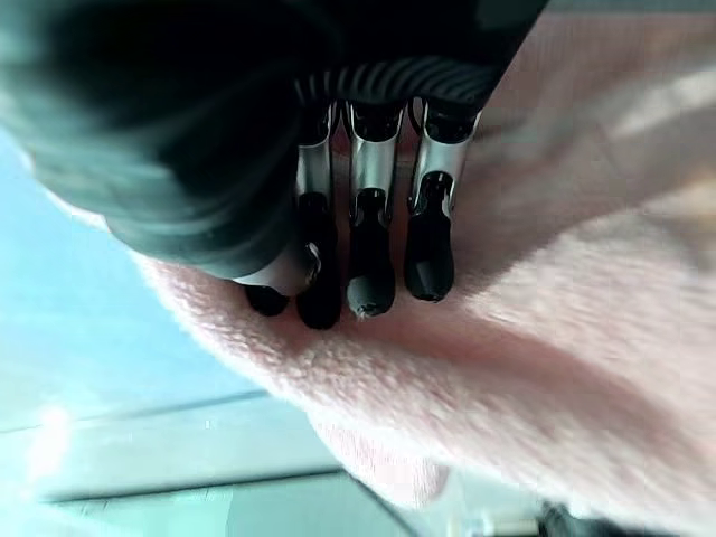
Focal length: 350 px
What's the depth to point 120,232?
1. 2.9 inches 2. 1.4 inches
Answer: 1
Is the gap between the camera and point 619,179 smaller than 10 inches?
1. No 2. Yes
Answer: 2
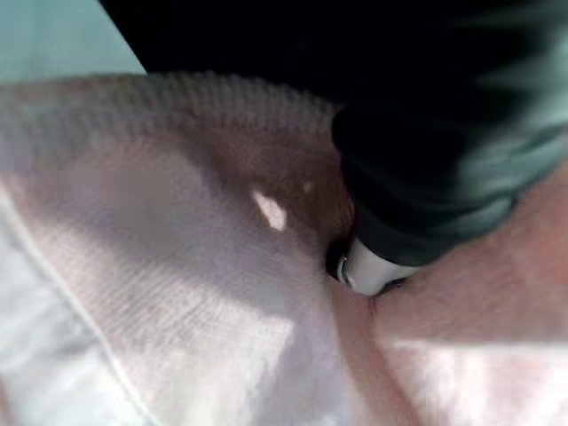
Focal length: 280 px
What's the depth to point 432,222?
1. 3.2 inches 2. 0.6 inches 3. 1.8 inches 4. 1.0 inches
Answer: 1
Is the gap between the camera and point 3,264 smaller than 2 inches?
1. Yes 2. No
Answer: 2
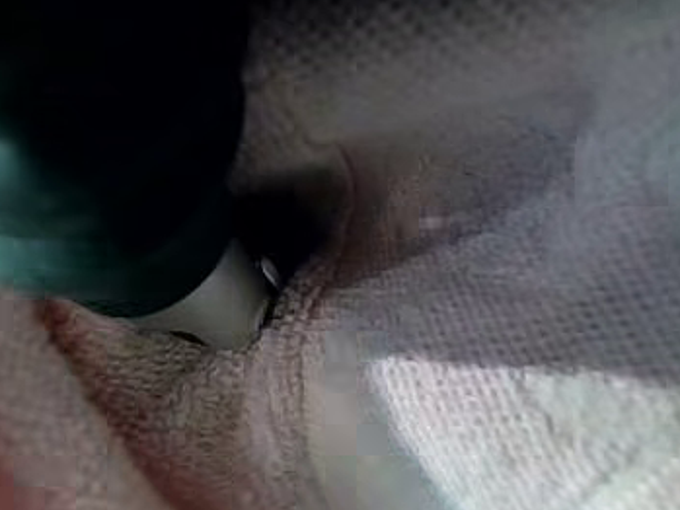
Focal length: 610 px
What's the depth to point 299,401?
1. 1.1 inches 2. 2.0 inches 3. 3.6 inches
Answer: 3
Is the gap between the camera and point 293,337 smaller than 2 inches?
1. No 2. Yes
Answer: 1
